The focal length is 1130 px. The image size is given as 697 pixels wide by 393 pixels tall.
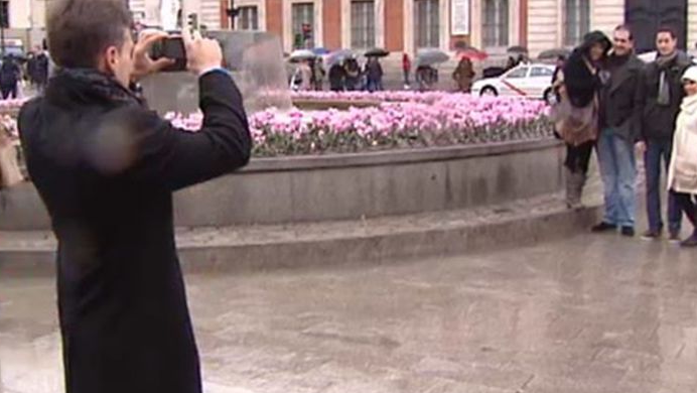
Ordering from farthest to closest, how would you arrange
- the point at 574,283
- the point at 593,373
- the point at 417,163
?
the point at 417,163, the point at 574,283, the point at 593,373

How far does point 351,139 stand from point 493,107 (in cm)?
274

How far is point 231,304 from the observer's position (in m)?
7.01

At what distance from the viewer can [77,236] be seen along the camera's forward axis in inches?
111

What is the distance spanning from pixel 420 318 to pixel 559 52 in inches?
1473

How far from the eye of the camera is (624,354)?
19.2ft

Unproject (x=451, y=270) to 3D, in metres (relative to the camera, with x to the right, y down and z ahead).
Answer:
(0.74, 0.53, 8.00)

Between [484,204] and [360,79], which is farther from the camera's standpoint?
[360,79]

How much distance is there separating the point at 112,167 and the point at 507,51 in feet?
153

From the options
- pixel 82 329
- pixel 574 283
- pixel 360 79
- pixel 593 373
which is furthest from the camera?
pixel 360 79

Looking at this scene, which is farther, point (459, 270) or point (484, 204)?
point (484, 204)

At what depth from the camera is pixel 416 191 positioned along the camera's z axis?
30.3 ft

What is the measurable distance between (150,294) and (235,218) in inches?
229

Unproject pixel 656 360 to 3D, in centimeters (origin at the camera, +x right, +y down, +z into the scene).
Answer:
(158, 84, 575)

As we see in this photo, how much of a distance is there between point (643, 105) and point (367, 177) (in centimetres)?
236

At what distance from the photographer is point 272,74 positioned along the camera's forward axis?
15305 millimetres

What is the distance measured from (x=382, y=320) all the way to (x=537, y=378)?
4.49 feet

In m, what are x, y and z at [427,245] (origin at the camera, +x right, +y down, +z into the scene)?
(0.59, 0.37, 8.44)

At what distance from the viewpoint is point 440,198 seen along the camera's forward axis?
9403mm

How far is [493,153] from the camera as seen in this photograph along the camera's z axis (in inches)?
386

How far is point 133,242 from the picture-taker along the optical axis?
9.17ft

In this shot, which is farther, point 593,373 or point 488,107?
point 488,107

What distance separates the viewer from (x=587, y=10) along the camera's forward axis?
1869 inches
